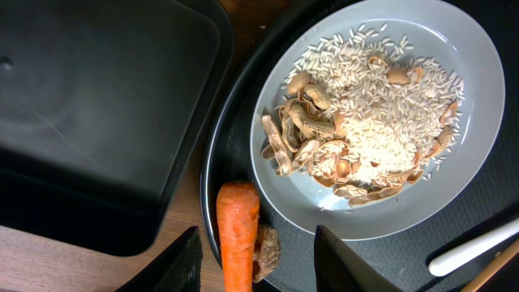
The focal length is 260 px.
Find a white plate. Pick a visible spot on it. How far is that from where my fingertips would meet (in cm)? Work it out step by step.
Where the fingertips would meet: at (257, 239), depth ≈ 9.5 cm
White plate: at (448, 36), depth ≈ 18.0 cm
Ahead = object depth − fingertip depth = 18.0 − 9.5 = 8.5 cm
Right of the fingertips ≈ 13.1 cm
Down from the fingertips ≈ -10.9 cm
Straight-line distance = √(ahead² + right² + down²) = √(8.5² + 13.1² + (-10.9)²) = 19.0 cm
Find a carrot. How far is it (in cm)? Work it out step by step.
Location: (238, 197)
Edges: (220, 237), (255, 237)
Span in the image = 255 − 220 = 35 px
Physical span ≈ 2.7 cm
Depth = focal length × physical span / span in the image = 260 × 2.7 / 35 = 20.1 cm
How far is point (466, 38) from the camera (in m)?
0.175
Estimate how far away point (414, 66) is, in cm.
18.9
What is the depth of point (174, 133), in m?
0.203
